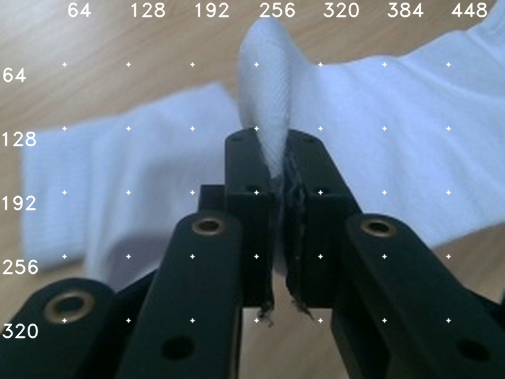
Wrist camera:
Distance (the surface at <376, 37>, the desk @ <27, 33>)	8.2 inches.
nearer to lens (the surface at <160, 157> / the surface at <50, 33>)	The surface at <160, 157>.
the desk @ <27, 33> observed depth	9.4 inches.
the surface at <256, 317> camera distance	6.6 inches.
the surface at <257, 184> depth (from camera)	3.5 inches.
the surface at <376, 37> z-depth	9.5 inches.
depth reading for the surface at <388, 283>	2.5 inches.
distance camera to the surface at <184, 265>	2.6 inches.
